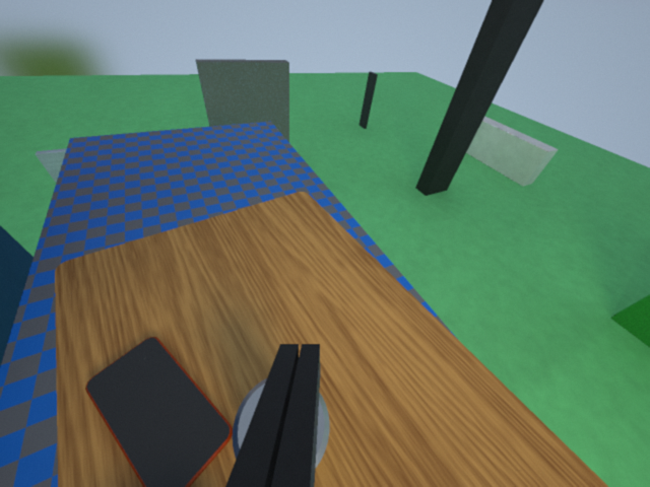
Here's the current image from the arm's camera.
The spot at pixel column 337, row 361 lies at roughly 329 mm from the camera.
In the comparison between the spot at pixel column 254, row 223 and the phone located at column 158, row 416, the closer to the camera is the phone located at column 158, row 416.
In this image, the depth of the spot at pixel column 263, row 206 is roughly 532 mm.
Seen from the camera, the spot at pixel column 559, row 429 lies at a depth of 973 mm.
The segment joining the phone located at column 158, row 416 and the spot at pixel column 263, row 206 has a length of 370 mm.
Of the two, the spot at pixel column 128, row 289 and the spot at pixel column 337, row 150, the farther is the spot at pixel column 337, row 150.
